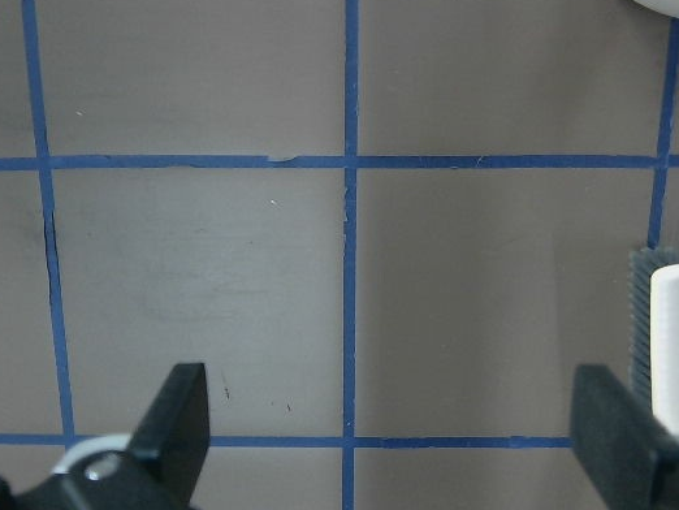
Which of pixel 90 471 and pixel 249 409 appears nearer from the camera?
pixel 90 471

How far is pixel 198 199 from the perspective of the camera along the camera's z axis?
467 mm

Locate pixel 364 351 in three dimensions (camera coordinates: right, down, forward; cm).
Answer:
(2.0, 7.7, 48.3)

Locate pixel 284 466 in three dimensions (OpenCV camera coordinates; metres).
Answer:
(-0.045, 0.173, 0.497)

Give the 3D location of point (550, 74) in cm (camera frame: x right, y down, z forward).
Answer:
(15.9, -13.6, 44.9)

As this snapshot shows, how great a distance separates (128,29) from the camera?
0.443 m

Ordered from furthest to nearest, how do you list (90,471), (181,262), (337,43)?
(181,262) → (337,43) → (90,471)

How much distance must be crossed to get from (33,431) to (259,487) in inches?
7.50

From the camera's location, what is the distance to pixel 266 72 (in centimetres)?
44.6

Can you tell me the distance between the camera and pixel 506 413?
1.602ft

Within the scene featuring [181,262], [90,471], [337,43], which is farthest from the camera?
[181,262]

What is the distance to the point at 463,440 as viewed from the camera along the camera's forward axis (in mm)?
492

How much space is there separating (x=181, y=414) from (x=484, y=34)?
406 mm

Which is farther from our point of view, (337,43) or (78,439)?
(78,439)

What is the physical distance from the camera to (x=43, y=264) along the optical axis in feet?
1.564

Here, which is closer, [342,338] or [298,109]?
[298,109]

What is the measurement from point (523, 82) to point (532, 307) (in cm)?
17.4

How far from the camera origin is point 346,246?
0.470 metres

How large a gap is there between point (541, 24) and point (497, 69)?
0.046 meters

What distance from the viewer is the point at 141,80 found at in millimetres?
449

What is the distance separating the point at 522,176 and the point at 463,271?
86 millimetres

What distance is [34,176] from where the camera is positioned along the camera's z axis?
18.34 inches

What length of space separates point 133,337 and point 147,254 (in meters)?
0.069
